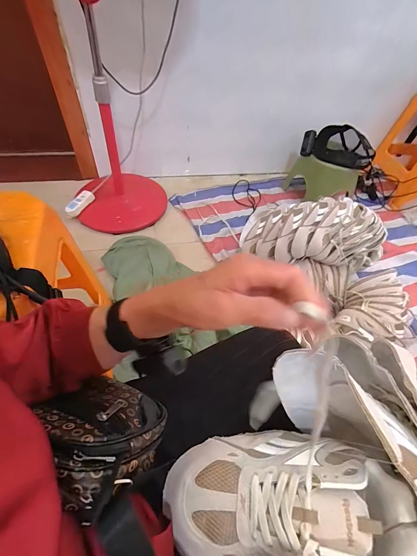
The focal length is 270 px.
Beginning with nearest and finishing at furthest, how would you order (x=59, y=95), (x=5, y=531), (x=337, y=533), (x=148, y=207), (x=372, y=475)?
(x=5, y=531)
(x=337, y=533)
(x=372, y=475)
(x=148, y=207)
(x=59, y=95)

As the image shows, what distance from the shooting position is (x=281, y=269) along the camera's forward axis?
20.2 cm

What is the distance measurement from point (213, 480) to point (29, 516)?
0.191 m

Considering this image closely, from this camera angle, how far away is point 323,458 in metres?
0.328

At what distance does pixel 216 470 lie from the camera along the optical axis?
0.315m

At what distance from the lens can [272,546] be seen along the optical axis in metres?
0.276

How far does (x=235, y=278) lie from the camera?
0.210 m

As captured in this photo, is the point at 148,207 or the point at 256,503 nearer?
the point at 256,503

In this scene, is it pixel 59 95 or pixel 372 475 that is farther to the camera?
pixel 59 95

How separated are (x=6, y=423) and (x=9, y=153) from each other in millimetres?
2155

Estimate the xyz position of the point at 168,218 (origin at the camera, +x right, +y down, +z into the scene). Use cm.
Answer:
(-19.6, -29.2, 134.2)

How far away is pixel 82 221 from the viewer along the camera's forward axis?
4.175 ft

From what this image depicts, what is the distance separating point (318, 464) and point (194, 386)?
0.173 meters

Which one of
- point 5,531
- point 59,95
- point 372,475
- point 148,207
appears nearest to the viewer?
point 5,531

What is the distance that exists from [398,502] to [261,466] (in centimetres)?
15.9

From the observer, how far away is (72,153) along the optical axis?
5.907 feet

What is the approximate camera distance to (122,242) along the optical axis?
112.7cm

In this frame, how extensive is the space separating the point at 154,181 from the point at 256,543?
61.63 inches

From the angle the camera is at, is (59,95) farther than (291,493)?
Yes

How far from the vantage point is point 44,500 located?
0.620ft

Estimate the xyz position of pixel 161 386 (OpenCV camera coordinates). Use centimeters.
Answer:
(-6.7, 15.3, 38.6)

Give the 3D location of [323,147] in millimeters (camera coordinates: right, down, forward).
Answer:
(508, -578, 1211)

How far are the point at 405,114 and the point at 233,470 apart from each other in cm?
173.1
